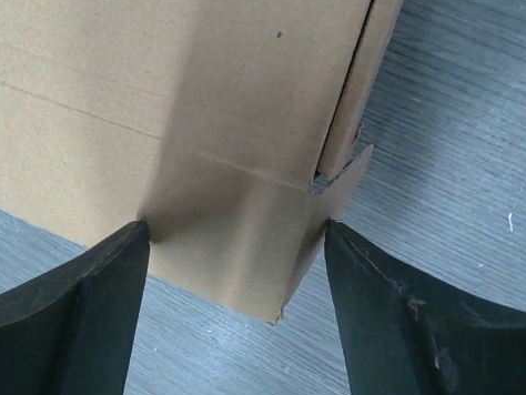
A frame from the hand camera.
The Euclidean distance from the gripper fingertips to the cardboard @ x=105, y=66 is 7 centimeters.
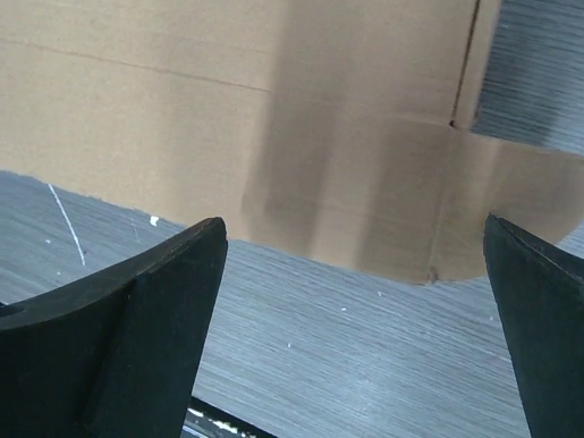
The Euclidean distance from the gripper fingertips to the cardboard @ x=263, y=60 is 6 centimeters.
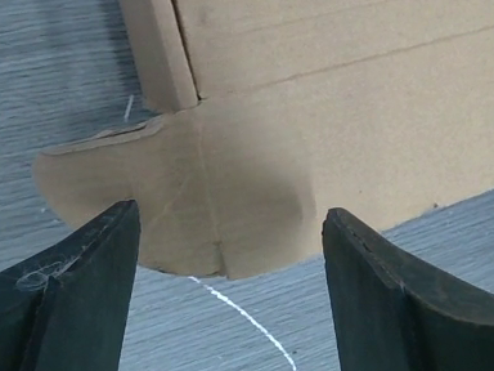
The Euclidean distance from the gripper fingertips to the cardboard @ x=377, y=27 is 8 centimeters.
